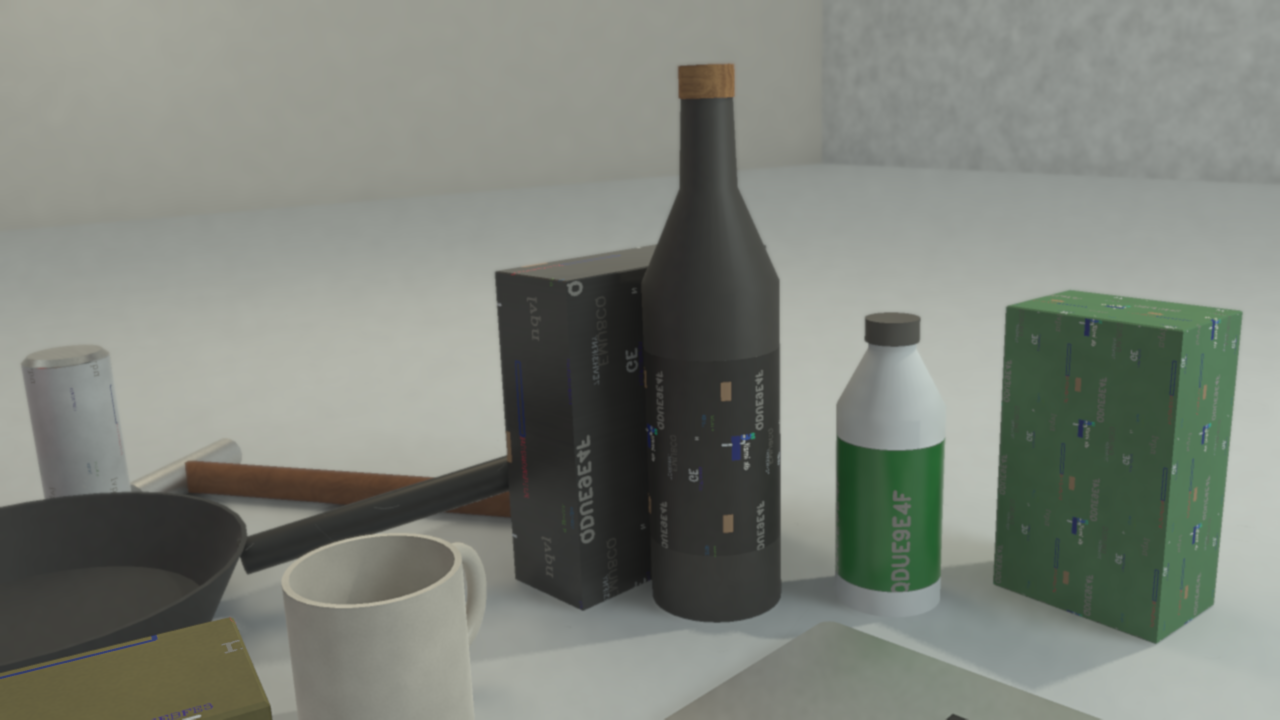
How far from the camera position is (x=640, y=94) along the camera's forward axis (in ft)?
12.64

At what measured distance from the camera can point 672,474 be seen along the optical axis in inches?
23.16

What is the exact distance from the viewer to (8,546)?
683 millimetres

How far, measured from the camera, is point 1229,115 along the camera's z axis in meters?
2.96

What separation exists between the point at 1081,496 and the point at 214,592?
0.47m

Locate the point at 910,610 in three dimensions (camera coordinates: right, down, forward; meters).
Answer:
(0.150, 0.139, 0.598)

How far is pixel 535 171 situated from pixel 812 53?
130.0 cm

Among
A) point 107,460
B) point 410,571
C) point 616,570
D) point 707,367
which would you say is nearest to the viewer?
point 410,571

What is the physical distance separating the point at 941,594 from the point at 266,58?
9.871ft

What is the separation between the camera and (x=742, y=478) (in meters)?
0.58

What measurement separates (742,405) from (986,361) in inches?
25.74

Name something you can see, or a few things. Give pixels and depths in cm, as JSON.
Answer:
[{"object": "box", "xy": [1115, 456], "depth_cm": 55.8}, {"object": "bottle", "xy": [889, 475], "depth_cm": 57.9}]

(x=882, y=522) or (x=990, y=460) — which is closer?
(x=882, y=522)

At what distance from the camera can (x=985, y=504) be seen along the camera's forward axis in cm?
75.5

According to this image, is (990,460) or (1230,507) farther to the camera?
(990,460)

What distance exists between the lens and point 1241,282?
1532mm

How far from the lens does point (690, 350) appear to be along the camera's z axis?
0.56 meters

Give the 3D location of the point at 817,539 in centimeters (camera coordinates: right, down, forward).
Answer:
(11.6, 11.8, 70.6)
